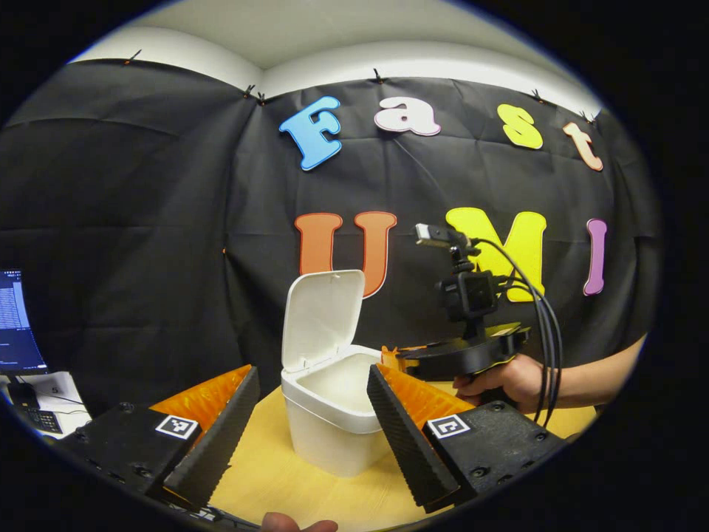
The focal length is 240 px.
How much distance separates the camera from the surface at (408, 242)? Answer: About 66.9 cm
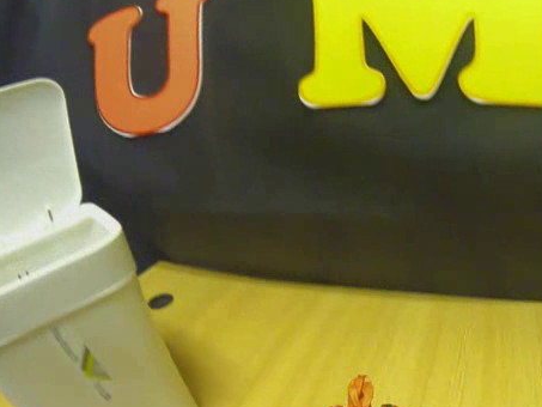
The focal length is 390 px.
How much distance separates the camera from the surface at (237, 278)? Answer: About 72.9 cm
